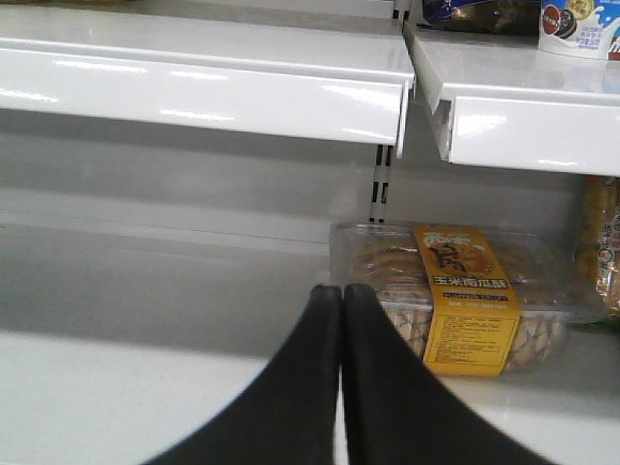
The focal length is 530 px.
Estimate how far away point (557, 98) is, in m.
0.22
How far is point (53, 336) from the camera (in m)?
0.51
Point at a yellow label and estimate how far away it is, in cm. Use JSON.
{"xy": [476, 315], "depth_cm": 44.2}
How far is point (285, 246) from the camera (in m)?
0.69
